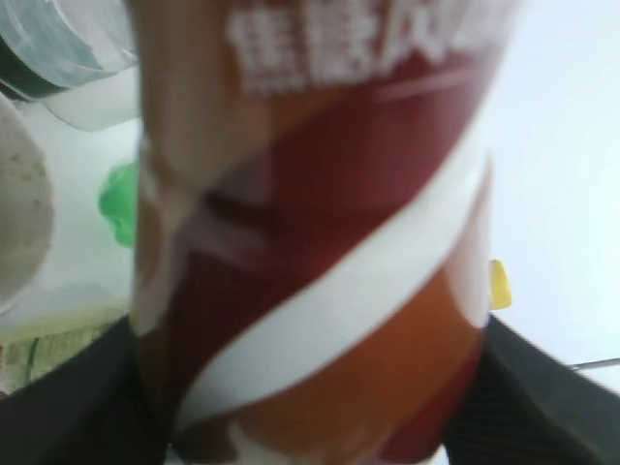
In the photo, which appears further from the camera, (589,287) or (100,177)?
(589,287)

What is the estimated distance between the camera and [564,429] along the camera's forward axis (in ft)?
0.199

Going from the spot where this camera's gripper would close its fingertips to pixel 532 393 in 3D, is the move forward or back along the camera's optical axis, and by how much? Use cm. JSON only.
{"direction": "back", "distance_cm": 5.0}

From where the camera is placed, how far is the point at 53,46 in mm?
162

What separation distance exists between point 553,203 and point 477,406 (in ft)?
1.729

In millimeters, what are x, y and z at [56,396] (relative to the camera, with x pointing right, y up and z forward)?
(-37, -27, 70)

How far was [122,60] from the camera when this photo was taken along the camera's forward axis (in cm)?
18.1

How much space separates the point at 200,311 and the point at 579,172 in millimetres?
566

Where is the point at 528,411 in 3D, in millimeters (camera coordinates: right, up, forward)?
(31, -28, 68)

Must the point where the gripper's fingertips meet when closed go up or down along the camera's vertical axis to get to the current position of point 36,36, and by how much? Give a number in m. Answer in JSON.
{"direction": "up", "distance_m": 0.084}

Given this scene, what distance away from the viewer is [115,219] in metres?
0.294

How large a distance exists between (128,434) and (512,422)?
0.061 meters

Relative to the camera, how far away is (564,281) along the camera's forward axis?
57.6 centimetres

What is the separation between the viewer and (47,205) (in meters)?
0.153

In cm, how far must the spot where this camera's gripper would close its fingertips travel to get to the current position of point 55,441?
6.9

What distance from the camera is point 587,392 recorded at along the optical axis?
71mm

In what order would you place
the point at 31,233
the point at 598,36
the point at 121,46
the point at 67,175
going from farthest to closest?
the point at 598,36
the point at 67,175
the point at 121,46
the point at 31,233

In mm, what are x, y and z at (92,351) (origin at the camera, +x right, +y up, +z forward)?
(-39, -24, 84)

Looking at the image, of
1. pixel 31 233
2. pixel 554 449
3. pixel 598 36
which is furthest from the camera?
pixel 598 36

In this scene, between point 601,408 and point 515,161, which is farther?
point 515,161

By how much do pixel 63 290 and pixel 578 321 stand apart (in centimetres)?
57.5

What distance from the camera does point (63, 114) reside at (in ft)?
0.917

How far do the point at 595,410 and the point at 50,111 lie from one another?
0.967 feet

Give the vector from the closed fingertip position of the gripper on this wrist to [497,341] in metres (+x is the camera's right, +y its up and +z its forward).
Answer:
(0.035, 0.002, -0.034)

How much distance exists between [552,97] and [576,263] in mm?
201

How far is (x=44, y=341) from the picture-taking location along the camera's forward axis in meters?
0.178

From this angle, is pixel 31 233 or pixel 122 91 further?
pixel 122 91
